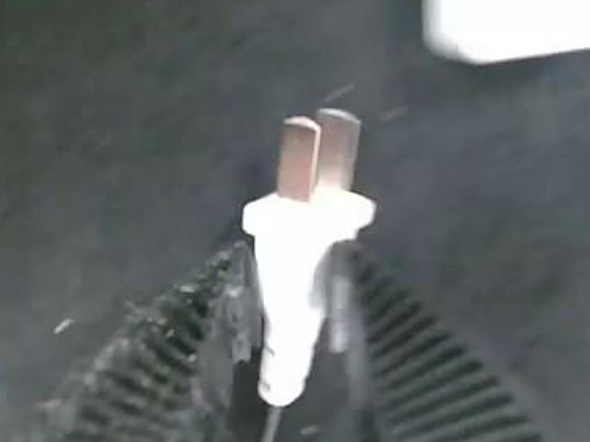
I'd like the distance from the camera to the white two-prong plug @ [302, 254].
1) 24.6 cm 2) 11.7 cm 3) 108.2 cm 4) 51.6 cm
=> 2)
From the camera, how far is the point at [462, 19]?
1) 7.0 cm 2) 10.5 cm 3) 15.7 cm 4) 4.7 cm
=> 2)
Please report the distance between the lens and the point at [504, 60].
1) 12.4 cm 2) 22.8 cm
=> 1)
